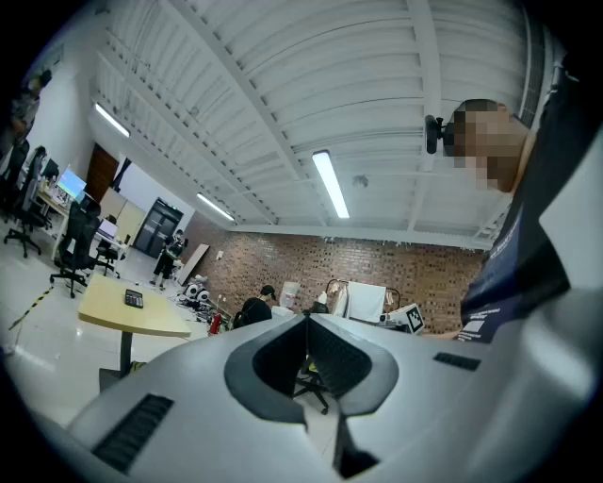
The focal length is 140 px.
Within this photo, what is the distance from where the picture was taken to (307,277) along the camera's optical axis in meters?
2.729

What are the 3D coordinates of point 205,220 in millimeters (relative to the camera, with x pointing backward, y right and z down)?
(-6241, -4869, -1121)

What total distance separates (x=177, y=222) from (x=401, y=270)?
10.043 metres

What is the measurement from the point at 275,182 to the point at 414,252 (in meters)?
2.790

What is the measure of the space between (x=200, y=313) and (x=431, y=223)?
16.255 ft

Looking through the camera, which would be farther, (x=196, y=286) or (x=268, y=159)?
(x=196, y=286)

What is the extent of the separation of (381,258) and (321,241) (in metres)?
1.220

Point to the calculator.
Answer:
(134, 300)

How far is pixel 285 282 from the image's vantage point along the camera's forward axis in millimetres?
2626

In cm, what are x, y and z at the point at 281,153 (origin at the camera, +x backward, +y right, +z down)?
(-168.1, -29.6, -117.6)

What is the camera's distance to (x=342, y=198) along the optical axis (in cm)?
183.5

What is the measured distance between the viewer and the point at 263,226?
4.014 m

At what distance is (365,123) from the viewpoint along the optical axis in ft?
4.013

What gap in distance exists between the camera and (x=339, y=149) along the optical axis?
1631 millimetres

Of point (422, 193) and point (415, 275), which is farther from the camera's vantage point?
point (415, 275)

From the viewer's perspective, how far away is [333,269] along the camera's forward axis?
2587mm

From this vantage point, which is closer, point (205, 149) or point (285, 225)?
point (205, 149)

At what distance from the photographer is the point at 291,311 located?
2.457 meters
